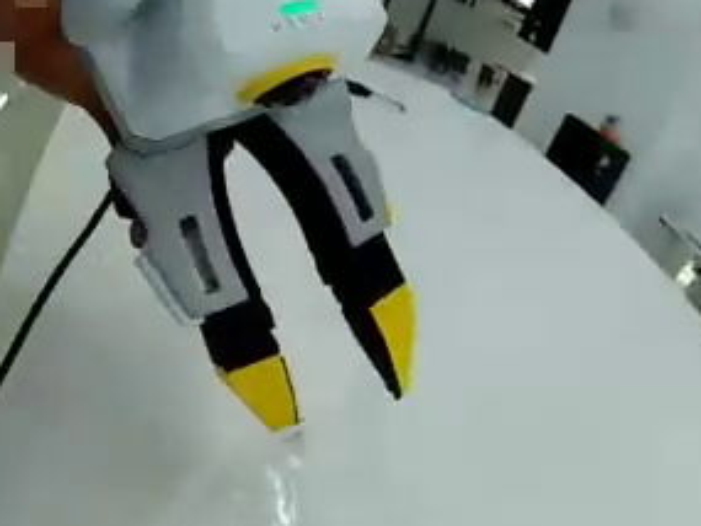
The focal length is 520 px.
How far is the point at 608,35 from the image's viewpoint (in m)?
2.201

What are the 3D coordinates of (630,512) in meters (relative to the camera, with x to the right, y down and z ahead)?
(0.233, 0.173, 0.334)

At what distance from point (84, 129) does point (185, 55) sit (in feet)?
1.463

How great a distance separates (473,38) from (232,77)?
562.5cm

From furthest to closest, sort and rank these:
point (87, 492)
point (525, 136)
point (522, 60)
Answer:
point (522, 60) > point (525, 136) > point (87, 492)

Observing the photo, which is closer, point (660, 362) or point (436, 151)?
point (660, 362)

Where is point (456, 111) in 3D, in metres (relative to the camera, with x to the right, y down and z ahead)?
(0.308, -0.431, 1.410)

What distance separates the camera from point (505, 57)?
15.950 ft

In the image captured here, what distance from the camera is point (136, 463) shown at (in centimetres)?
20.7

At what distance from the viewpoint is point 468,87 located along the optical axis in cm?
513.8

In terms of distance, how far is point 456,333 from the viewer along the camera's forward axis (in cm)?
41.5

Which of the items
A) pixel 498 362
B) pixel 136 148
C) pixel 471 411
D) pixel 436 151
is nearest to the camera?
pixel 136 148

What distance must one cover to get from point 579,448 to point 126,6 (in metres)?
0.402

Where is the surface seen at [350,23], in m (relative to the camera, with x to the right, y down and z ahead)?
(0.003, -0.060, 0.120)

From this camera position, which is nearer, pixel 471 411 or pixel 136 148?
pixel 136 148

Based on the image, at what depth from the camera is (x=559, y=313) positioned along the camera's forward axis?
0.552 metres

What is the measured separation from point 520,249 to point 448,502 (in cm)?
45.5

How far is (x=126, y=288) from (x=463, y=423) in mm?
234

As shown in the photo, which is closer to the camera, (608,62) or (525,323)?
(525,323)

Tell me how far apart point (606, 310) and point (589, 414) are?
27.7cm

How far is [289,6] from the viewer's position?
0.361ft

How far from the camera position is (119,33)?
110mm

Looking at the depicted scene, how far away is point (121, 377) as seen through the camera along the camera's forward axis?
244mm
